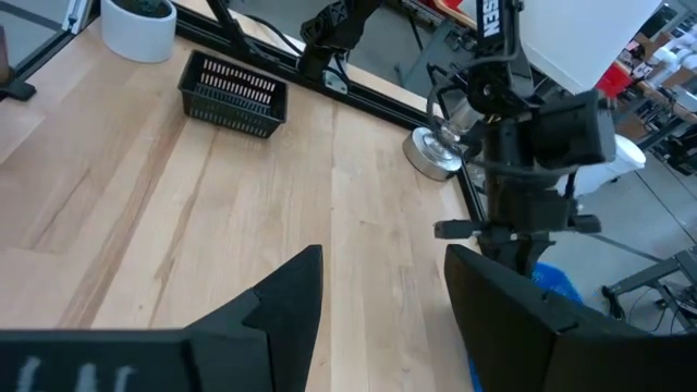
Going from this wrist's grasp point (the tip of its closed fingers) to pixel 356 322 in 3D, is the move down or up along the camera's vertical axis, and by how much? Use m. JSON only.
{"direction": "down", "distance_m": 0.135}

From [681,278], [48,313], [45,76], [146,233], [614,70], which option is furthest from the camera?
[614,70]

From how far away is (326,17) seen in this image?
24.26 inches

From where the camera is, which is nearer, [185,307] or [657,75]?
[185,307]

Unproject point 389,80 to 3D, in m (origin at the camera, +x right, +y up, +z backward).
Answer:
(0.329, 0.979, -2.926)

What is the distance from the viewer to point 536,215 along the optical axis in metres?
0.369

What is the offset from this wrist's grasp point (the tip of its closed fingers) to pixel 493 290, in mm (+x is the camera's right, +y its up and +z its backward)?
(21, -2, 33)

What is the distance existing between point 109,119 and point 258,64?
0.304 meters

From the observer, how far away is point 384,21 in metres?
3.848

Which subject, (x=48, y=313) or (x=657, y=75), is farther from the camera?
(x=657, y=75)

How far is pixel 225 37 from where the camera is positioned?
665 millimetres

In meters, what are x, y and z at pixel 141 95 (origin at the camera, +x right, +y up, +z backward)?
(-0.302, 0.149, -0.507)

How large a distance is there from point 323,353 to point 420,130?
51.1 centimetres

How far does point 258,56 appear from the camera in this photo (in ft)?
2.199

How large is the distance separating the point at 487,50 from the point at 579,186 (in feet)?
9.972

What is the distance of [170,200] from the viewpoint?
1.387 feet

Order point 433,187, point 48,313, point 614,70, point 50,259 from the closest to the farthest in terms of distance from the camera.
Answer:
point 48,313, point 50,259, point 433,187, point 614,70

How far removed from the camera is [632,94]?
2.838m

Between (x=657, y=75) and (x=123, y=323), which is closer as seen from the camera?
(x=123, y=323)

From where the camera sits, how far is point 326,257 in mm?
475

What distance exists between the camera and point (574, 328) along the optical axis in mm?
59

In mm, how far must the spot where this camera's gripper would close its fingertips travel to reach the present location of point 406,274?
429

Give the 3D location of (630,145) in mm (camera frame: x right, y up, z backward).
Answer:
(2197, 413, -2740)

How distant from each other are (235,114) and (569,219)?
1.488ft

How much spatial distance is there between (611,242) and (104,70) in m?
3.525

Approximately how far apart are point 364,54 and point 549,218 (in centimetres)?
294.2

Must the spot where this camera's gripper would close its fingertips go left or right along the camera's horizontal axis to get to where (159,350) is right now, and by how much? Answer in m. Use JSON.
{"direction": "left", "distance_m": 0.030}
